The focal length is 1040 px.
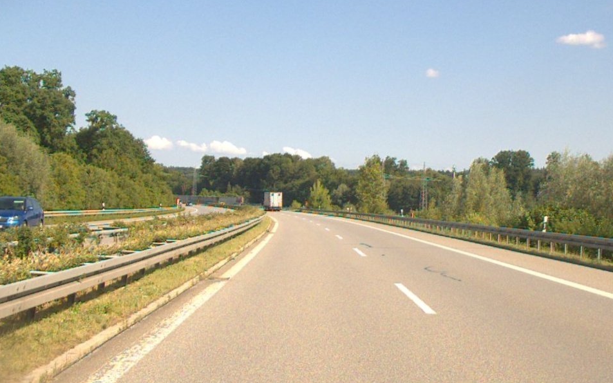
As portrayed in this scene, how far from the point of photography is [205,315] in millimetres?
14754

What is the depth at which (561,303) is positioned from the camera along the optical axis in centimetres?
1683

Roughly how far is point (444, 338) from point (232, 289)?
24.8 feet

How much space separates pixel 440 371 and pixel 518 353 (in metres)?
1.69

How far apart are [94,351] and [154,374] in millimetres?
1608

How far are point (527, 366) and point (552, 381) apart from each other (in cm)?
85

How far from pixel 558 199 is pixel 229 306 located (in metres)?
43.4

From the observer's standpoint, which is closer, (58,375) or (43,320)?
(58,375)

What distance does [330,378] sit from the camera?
9.34 metres

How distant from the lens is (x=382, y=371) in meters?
9.74

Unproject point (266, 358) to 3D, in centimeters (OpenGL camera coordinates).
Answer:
(-41, -163, -1062)

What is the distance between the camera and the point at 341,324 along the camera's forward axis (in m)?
13.8

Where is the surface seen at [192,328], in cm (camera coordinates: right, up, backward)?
(-142, -164, -1306)

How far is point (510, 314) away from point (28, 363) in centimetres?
806

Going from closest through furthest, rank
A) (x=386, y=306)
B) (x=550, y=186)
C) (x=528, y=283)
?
(x=386, y=306), (x=528, y=283), (x=550, y=186)

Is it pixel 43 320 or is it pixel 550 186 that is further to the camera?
pixel 550 186

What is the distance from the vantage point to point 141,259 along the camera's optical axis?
1767cm

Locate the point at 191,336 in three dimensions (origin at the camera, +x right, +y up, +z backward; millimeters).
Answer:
(-1355, -1634, -12296)

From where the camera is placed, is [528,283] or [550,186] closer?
[528,283]

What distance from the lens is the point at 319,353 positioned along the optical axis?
10977mm

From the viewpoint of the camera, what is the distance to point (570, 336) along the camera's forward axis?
1252cm

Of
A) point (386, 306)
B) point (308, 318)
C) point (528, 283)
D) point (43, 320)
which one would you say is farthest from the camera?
point (528, 283)

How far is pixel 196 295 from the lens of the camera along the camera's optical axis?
18.0 metres
